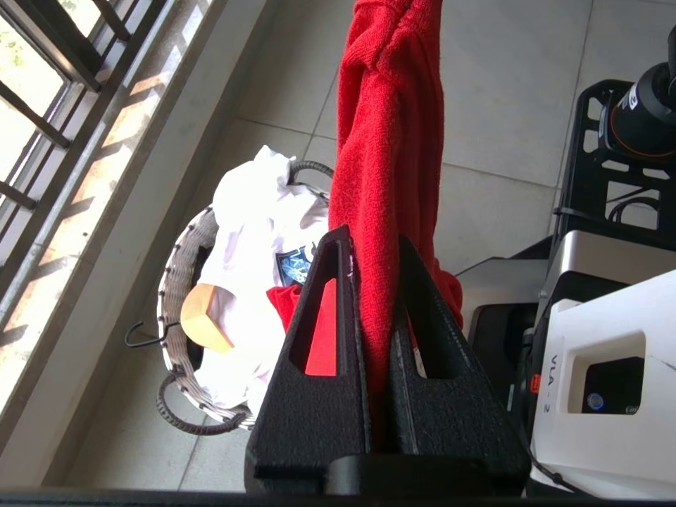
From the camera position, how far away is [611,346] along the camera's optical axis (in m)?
0.399

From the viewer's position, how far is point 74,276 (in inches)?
31.83

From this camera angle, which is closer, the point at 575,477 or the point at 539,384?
the point at 575,477

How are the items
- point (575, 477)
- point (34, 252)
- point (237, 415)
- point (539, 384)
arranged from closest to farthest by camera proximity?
point (575, 477) < point (539, 384) < point (237, 415) < point (34, 252)

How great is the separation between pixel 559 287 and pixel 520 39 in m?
0.943

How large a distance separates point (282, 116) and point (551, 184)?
685 mm

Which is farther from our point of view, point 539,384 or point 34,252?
point 34,252

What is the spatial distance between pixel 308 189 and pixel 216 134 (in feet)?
1.864

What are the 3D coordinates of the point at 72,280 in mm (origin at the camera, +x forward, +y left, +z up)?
(807, 478, -49)

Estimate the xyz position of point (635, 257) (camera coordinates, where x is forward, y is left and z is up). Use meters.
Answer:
(0.531, -0.340, -0.004)

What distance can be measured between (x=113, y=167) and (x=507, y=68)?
978mm

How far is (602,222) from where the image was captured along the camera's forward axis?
550 millimetres

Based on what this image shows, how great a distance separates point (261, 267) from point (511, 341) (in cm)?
41.2

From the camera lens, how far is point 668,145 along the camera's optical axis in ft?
1.774

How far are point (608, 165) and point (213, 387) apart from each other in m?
0.616

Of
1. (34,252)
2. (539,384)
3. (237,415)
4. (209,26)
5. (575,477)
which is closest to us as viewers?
(575,477)

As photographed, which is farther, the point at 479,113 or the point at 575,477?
the point at 479,113

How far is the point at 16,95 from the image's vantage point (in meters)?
0.703

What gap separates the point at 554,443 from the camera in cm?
44.0

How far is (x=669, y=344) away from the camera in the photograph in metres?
0.306

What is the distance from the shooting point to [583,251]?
0.535 m

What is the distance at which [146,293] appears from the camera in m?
1.059

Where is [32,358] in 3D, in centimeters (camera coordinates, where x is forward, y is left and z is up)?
(76.1, 52.3, -18.0)
